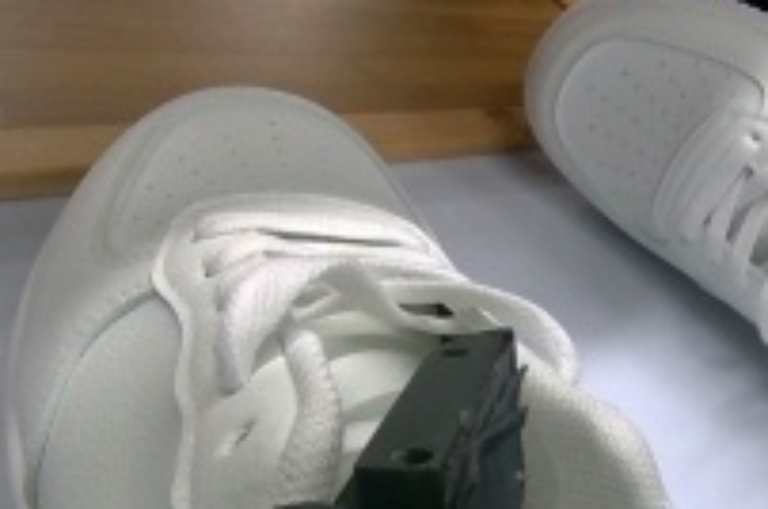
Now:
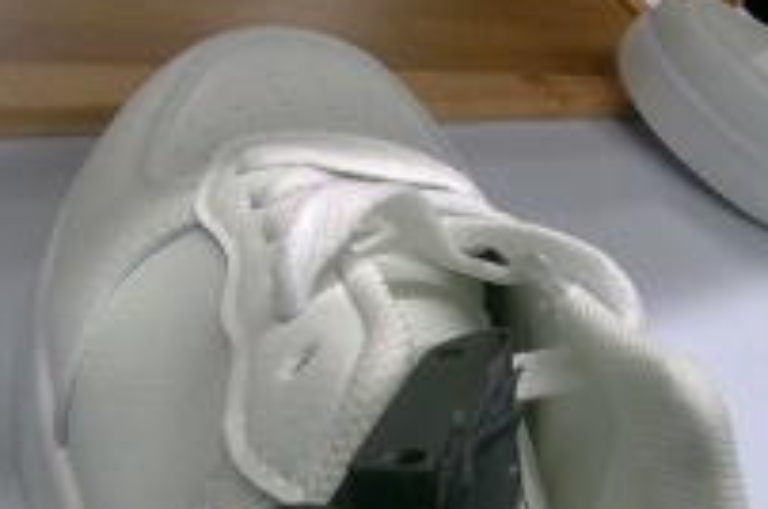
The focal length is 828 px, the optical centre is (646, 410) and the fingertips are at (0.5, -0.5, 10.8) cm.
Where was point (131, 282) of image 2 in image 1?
[93, 351]
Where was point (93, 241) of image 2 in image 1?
[58, 310]
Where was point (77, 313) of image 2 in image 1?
[45, 381]
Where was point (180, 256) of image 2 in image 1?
[139, 325]
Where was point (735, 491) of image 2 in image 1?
out of view
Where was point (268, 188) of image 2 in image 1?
[220, 255]
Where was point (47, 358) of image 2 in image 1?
[17, 426]
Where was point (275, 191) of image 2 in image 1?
[227, 259]
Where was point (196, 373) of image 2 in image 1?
[153, 441]
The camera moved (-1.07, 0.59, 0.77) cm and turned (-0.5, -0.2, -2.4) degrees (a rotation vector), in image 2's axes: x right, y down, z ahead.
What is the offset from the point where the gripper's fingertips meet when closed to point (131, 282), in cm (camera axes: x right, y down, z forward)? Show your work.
In image 1: (93, 351)
Lens distortion: small
Corrected for the turn = (93, 351) rotated by (0.5, 0.2, 2.4) degrees = (100, 321)
Shift in y = 321 − 282 = 39 px
Pixels from centre = 321 − 410 = -89 px
Depth = (focal length × move down − pixels from centre × move ahead) / shift = (828 × 0.59 − (-89) × 0.77) / 39 = (488.52 − (-68.53)) / 39 = 557.05 / 39 = 14.3 cm
Right of the camera = (x − centre x) × depth / focal length = (131 − 646) × 14.3 / 828 = -8.9 cm
Down from the camera = (y − centre y) × depth / focal length = (282 − 410) × 14.3 / 828 = -2.2 cm
Offset = (right, down, depth) − fingertips = (-8.9, -2.2, 14.3) − (0.5, -0.5, 10.8) = (-9.4, -1.7, 3.5) cm
Between the fingers? no
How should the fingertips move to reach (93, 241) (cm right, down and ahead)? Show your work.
In image 1: (58, 310)
Lens distortion: small
Corrected for the turn = (58, 310) rotated by (0.5, 0.2, 2.4) degrees = (66, 278)
Shift in y = 278 − 241 = 37 px
Pixels from centre = 278 − 410 = -132 px
Depth = (focal length × move down − pixels from centre × move ahead) / shift = (828 × 0.59 − (-132) × 0.77) / 37 = (488.52 − (-101.64)) / 37 = 590.16 / 37 = 16.0 cm
Right of the camera = (x − centre x) × depth / focal length = (93 − 646) × 16.0 / 828 = -10.7 cm
Down from the camera = (y − centre y) × depth / focal length = (241 − 410) × 16.0 / 828 = -3.3 cm
Offset = (right, down, depth) − fingertips = (-10.7, -3.3, 16.0) − (0.5, -0.5, 10.8) = (-11.2, -2.8, 5.2) cm
Between the fingers? no
